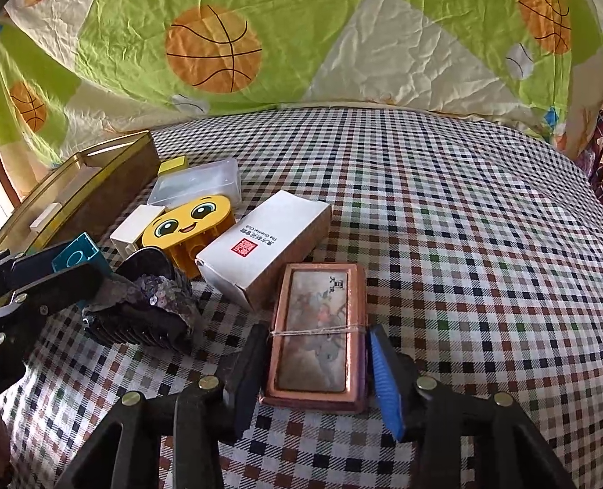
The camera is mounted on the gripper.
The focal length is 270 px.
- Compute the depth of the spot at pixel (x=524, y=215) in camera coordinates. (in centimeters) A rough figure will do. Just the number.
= 18
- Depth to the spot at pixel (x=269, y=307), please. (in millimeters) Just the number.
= 143
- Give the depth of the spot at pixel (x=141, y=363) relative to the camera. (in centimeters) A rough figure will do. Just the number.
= 12
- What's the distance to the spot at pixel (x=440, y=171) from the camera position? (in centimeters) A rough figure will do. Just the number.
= 24
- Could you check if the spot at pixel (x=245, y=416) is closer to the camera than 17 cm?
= Yes.
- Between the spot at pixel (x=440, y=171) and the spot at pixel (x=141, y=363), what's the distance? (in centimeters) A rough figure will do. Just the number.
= 29
